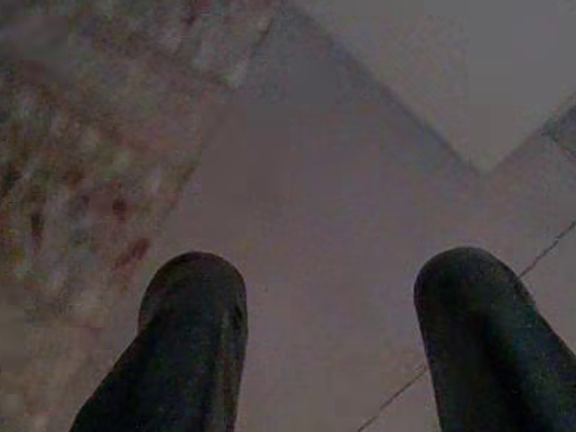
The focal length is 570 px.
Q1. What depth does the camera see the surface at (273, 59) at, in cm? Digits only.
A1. 68.8

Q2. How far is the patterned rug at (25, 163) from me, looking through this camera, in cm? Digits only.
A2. 71.9

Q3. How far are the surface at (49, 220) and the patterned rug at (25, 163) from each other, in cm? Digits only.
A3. 8.2

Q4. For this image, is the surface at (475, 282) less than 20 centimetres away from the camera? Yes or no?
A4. Yes.

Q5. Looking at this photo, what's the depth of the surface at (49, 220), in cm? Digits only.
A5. 70.2

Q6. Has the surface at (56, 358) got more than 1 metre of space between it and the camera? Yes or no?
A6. No.

